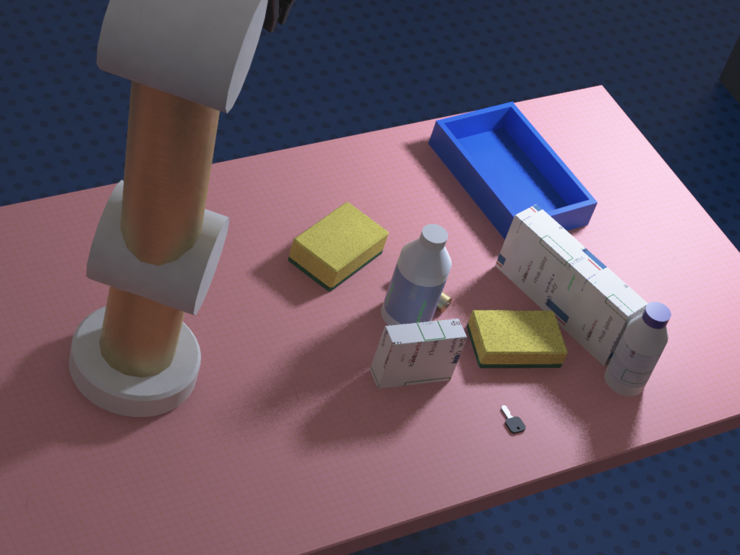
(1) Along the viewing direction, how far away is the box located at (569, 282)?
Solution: About 2.21 m from the camera.
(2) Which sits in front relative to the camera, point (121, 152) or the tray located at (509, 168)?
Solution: Closer: the tray located at (509, 168)
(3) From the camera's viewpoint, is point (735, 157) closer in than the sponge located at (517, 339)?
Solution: no
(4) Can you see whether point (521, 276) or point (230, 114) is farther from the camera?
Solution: The farther one is point (230, 114).
